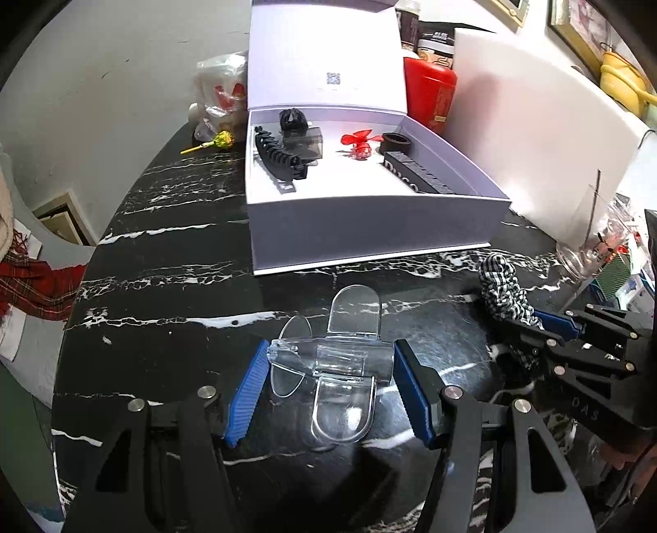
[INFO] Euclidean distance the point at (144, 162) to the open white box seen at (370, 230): 24.1 in.
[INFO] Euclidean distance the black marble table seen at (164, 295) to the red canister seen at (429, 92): 16.2 in.
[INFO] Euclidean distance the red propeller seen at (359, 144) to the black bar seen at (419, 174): 3.6 in.
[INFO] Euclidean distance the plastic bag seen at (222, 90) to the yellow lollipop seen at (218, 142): 3.0 in.
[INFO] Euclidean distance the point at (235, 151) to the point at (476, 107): 14.2 in.
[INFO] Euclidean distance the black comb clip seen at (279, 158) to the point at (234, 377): 8.1 in.
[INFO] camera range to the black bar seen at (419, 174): 9.6 in.
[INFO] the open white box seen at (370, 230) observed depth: 6.6 in.
